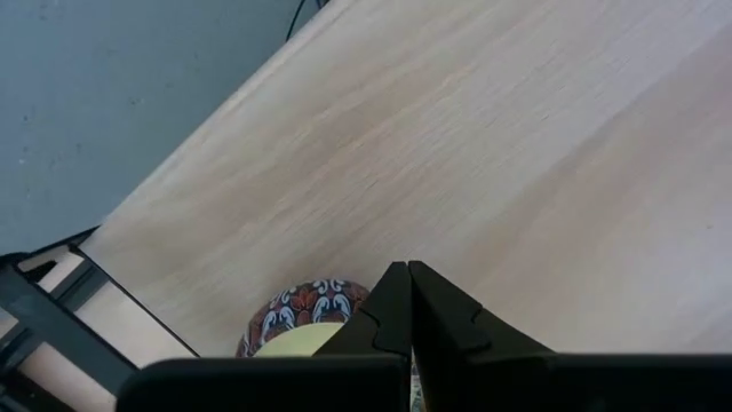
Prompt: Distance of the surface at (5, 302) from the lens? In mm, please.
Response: 98

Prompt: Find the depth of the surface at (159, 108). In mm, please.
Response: 975

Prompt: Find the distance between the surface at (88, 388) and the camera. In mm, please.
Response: 301

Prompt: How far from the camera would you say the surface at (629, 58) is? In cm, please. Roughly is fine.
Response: 13

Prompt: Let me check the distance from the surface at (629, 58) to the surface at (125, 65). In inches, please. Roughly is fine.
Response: 45

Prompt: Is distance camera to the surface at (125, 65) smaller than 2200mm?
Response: yes

